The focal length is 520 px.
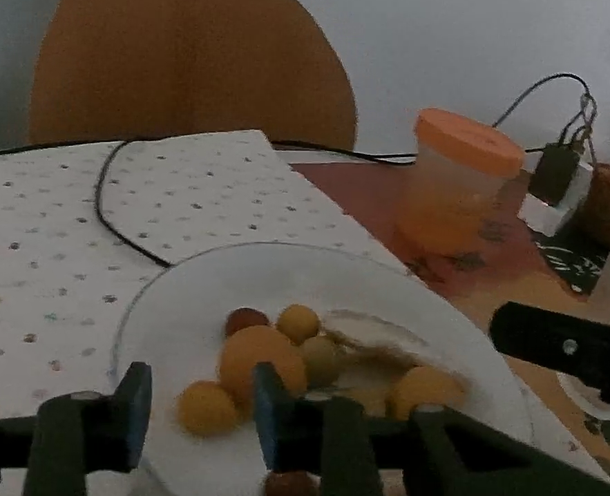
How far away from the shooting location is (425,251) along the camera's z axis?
440 mm

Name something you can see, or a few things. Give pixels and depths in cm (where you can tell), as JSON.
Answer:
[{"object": "small brown fruit", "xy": [288, 491], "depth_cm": 18.2}, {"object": "black cable", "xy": [98, 197]}, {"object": "large orange", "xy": [258, 357]}, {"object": "white plate", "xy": [349, 275], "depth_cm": 30.9}, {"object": "orange chair", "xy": [188, 60], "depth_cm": 66.2}]

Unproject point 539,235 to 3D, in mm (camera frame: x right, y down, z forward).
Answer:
(274, -15, 556)

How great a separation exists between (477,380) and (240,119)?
1.800 feet

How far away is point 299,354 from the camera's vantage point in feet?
0.758

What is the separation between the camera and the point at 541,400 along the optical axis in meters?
0.310

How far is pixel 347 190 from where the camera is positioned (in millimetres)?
502

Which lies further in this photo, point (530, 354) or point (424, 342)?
point (424, 342)

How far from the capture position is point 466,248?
450mm

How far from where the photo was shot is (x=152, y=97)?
627mm

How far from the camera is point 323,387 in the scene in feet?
0.814

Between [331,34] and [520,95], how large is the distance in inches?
20.36

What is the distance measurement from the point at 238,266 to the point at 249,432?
9.7 cm

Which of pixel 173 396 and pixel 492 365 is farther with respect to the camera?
pixel 492 365

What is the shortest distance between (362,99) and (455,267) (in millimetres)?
760

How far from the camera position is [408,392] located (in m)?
0.235

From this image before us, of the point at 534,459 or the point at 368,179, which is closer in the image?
the point at 534,459

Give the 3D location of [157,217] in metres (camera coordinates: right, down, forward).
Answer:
(-0.105, -0.022, 0.359)
